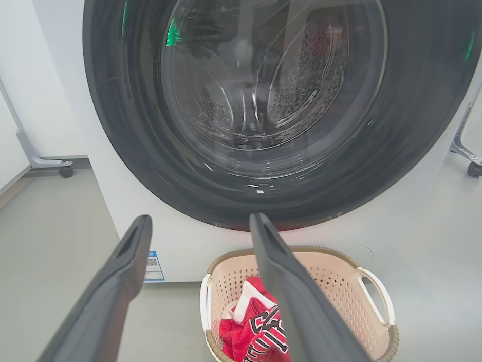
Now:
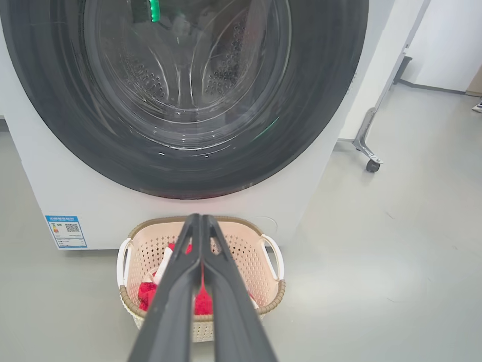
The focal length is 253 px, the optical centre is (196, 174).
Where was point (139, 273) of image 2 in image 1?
[218, 310]
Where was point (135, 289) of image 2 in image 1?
[217, 328]
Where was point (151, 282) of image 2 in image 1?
[231, 318]
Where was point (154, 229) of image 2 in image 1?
[232, 262]
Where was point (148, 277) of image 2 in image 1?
[227, 313]
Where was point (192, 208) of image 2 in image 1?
hidden
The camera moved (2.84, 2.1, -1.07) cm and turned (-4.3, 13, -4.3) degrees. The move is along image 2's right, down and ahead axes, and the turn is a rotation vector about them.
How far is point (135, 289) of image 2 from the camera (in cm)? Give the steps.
In image 1: (217, 328)
Lens distortion: small
Corrected for the turn = (217, 328) rotated by (4.3, -13, 4.3) degrees = (149, 304)
Disparity in y = 304 - 289 = 15 px
Pixels from centre = 304 - 174 = 130 px
Depth = (focal length * move down - pixels from centre * move ahead) / disparity = (253 * 2.1 - 130 * (-1.07)) / 15 = (531.3 - (-139.1)) / 15 = 670.4 / 15 = 44.7 cm
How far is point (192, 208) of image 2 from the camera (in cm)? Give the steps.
In image 1: hidden, so can't triangulate
Depth by eye ≈ 48.2 cm
